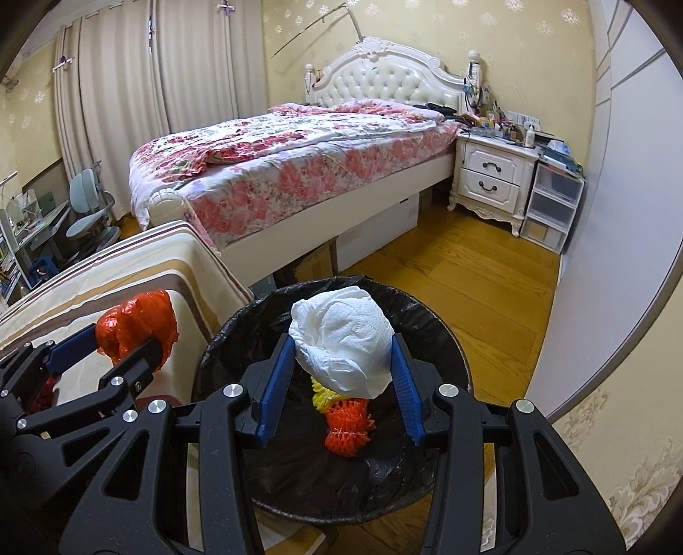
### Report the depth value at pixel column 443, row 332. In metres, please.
0.256

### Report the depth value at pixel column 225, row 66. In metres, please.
2.011

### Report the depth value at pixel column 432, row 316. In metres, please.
0.271

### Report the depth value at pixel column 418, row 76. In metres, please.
1.564

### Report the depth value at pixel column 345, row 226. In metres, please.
1.038

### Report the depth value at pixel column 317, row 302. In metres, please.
0.122

